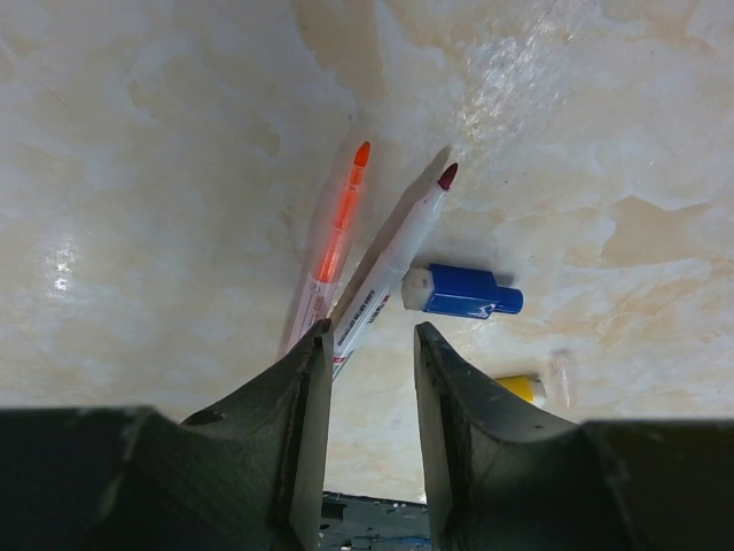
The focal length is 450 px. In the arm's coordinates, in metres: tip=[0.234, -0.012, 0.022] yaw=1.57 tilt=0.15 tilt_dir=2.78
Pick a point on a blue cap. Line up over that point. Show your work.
Blue cap: pixel (465, 292)
Where the gripper would land: (375, 322)
Error right in the image ≈ 0.029 m
Error up in the image ≈ 0.015 m
Image right, in the arm's axes = (cos(yaw), sin(yaw)) = (cos(1.57), sin(1.57)) = (0.001, 1.000)
Image up, in the arm's axes = (-sin(yaw), cos(yaw)) = (-1.000, 0.001)
Move = error right × image right + error up × image up = 0.029 × (0.001, 1.000) + 0.015 × (-1.000, 0.001) = (-0.015, 0.029) m
New position = tip + move = (0.234, -0.012) + (-0.015, 0.029) = (0.219, 0.017) m
Length of the move = √((-0.015)² + 0.029²) = 0.033 m
Lined up to begin with (within 0.02 m)? 0.033 ≥ 0.02, so no
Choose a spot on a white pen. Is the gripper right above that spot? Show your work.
White pen: pixel (391, 266)
Where the gripper would land: (375, 322)
Error right in the image ≈ 0.005 m
Error up in the image ≈ 0.024 m
Image right, in the arm's axes = (cos(yaw), sin(yaw)) = (cos(1.57), sin(1.57)) = (0.001, 1.000)
Image up, in the arm's axes = (-sin(yaw), cos(yaw)) = (-1.000, 0.001)
Move = error right × image right + error up × image up = 0.005 × (0.001, 1.000) + 0.024 × (-1.000, 0.001) = (-0.024, 0.005) m
New position = tip + move = (0.234, -0.012) + (-0.024, 0.005) = (0.210, -0.007) m
Length of the move = √((-0.024)² + 0.005²) = 0.025 m
Lined up (within 0.02 m)? 0.025 ≥ 0.02, so no
